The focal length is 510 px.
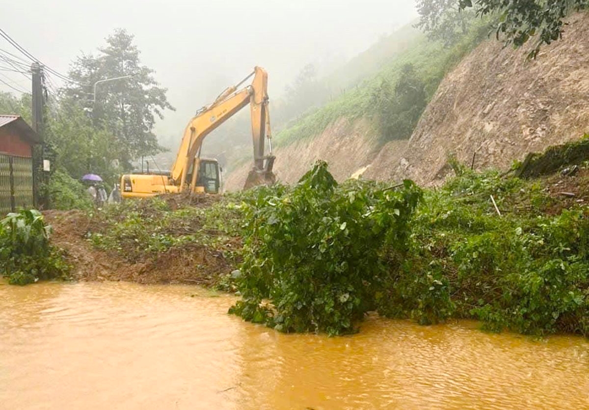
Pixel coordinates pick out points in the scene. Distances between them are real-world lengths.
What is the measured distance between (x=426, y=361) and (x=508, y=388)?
812mm

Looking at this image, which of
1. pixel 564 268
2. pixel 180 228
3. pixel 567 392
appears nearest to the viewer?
pixel 567 392

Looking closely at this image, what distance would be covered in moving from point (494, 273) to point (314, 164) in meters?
2.60

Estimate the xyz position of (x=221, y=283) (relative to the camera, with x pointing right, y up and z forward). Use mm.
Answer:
(-1132, -1220, 7902)

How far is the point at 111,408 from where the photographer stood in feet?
11.2

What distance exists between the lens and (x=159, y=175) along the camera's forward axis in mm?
20188

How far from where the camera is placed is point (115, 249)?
31.4 feet

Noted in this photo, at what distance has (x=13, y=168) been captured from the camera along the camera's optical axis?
14.7 metres

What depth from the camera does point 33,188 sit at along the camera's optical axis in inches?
646

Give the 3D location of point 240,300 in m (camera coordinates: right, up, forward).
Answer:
(-0.70, -1.24, 6.58)

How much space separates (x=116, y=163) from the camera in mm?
29047

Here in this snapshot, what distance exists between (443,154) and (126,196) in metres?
12.5

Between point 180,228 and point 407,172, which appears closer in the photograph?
point 180,228

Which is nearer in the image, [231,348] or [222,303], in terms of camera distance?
[231,348]

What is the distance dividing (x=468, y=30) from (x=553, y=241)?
989 inches

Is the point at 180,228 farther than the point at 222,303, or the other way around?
the point at 180,228

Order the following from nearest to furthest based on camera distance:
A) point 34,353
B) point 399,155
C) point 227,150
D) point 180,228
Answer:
point 34,353
point 180,228
point 399,155
point 227,150

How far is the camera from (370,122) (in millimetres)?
31609

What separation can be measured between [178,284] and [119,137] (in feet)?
87.4

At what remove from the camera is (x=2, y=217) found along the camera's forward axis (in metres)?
13.6

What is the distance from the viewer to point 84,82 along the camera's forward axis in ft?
109

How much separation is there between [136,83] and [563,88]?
1100 inches

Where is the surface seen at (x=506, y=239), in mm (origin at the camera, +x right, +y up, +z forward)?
(2704, -439, 6496)
